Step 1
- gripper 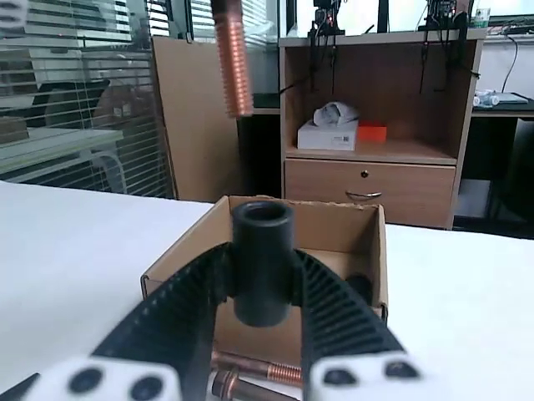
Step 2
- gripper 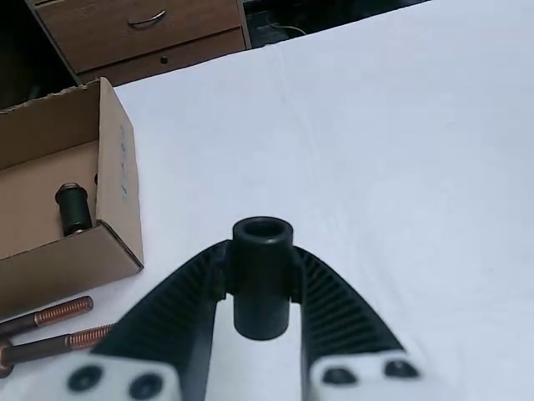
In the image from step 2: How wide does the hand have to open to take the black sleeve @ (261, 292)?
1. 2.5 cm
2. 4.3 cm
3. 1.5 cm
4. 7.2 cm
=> 1. 2.5 cm
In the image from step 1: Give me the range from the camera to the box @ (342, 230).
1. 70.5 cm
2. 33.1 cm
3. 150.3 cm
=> 2. 33.1 cm
